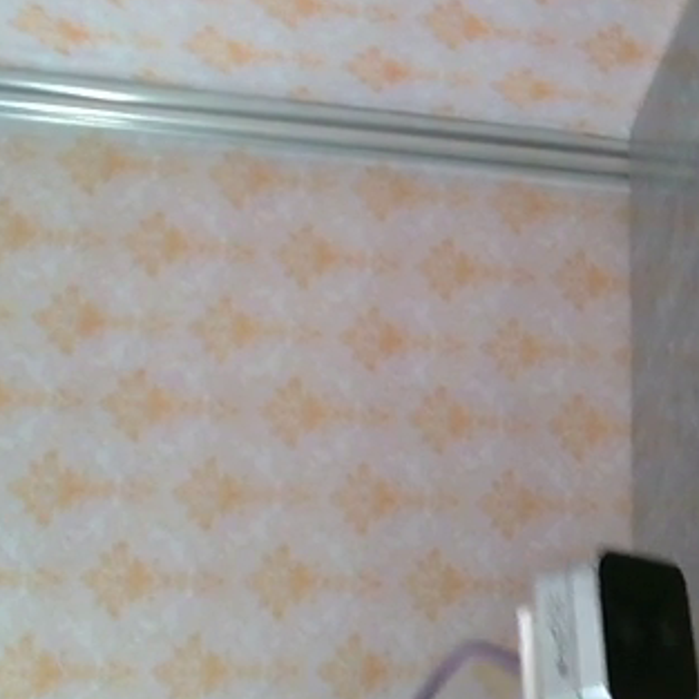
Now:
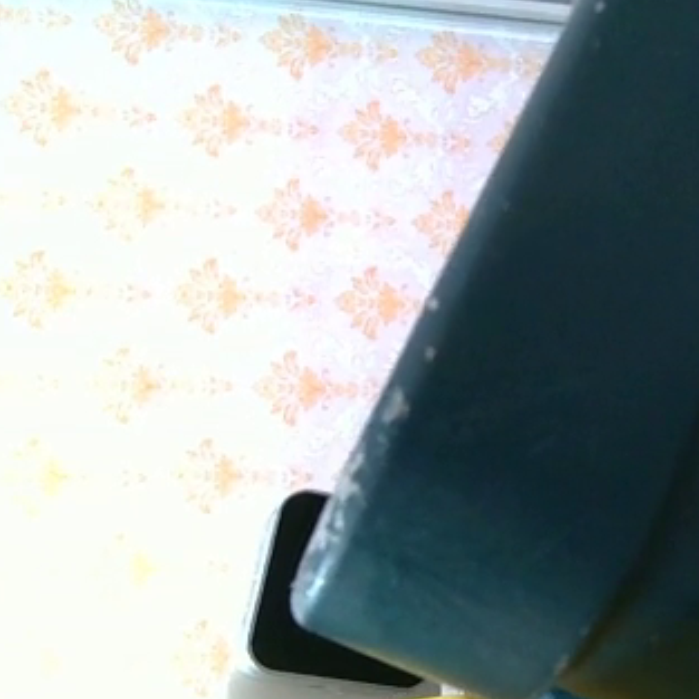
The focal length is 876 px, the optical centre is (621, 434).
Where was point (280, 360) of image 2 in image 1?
[354, 472]
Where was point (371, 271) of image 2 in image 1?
[441, 391]
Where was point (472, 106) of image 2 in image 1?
[536, 244]
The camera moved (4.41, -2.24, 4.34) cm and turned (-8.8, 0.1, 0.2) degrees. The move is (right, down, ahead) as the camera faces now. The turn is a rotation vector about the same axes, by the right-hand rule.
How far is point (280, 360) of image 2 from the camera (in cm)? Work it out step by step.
Match in image 1: (354, 472)
Lens distortion: small
With the camera's turn undone = (354, 472) rotated by (8.8, -0.1, -0.2) degrees = (351, 338)
Shift in x = 351 - 280 = 71 px
Pixels from centre = 351 - 621 = -270 px
Depth = (focal length · move right - pixels from centre · move ahead) / shift = (876 · 4.41 - (-270) · 4.34) / 71 = (3863.16 - (-1171.8)) / 71 = 5034.96 / 71 = 70.9 cm
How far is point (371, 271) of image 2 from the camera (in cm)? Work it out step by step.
Match in image 1: (441, 391)
Lens distortion: small
With the camera's turn undone = (441, 391) rotated by (8.8, -0.1, -0.2) degrees = (435, 255)
Shift in x = 435 - 371 = 64 px
Pixels from centre = 435 - 621 = -186 px
Depth = (focal length · move right - pixels from centre · move ahead) / shift = (876 · 4.41 - (-186) · 4.34) / 64 = (3863.16 - (-807.24)) / 64 = 4670.4 / 64 = 73.0 cm
